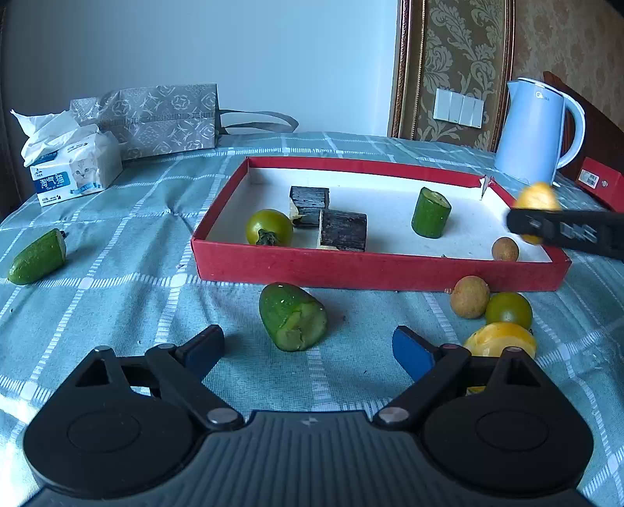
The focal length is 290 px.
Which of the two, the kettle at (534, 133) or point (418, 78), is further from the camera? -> Ranking the kettle at (534, 133) and point (418, 78) by depth, the farther comes out as point (418, 78).
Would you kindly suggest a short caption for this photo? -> Produce pieces around a red-rimmed tray
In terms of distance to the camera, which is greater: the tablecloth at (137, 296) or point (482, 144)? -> Of the two, the tablecloth at (137, 296) and point (482, 144), the farther is point (482, 144).
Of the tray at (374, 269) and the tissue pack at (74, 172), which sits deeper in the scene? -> Comparing the tray at (374, 269) with the tissue pack at (74, 172), the object at greater depth is the tissue pack.
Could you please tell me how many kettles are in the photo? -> There is one kettle in the photo.
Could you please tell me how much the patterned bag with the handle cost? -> I'm sorry, but the photo can't tell me what the bag cost.
